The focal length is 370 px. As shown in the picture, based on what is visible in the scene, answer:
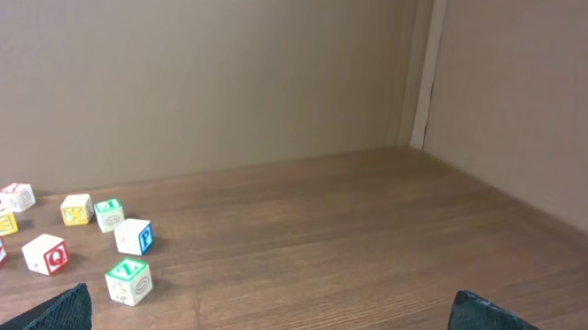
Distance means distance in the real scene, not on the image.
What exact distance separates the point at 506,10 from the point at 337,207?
38.4 centimetres

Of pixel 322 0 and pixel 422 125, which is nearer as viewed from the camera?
pixel 322 0

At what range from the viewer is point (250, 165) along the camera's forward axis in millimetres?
655

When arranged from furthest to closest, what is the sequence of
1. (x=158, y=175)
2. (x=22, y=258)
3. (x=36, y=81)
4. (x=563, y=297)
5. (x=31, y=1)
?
1. (x=158, y=175)
2. (x=36, y=81)
3. (x=31, y=1)
4. (x=22, y=258)
5. (x=563, y=297)

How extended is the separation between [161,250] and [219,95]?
27.6 centimetres

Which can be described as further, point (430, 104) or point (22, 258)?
point (430, 104)

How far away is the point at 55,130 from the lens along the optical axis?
20.54 inches

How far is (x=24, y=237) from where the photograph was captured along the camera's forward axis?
1.441 feet

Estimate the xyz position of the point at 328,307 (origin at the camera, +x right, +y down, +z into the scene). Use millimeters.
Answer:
(32, 134, 347)

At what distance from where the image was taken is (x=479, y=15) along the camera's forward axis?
23.99 inches

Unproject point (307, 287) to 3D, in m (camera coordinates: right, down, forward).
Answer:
(0.013, 0.123, 0.373)

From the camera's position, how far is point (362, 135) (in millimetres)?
729

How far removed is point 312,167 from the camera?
2.148 ft

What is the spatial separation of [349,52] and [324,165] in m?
0.20

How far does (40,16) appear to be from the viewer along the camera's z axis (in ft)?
1.54

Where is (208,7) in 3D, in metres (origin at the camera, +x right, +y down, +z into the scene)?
(-0.127, -0.232, 0.542)

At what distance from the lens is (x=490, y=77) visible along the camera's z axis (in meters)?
0.60

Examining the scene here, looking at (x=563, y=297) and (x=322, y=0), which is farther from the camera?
(x=322, y=0)

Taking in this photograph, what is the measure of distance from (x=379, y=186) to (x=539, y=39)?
0.29 meters

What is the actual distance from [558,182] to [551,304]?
0.710 feet

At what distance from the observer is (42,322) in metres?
0.07

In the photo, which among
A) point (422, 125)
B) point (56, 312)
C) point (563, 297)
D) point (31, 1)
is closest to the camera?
point (56, 312)

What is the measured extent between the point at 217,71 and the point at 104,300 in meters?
0.37
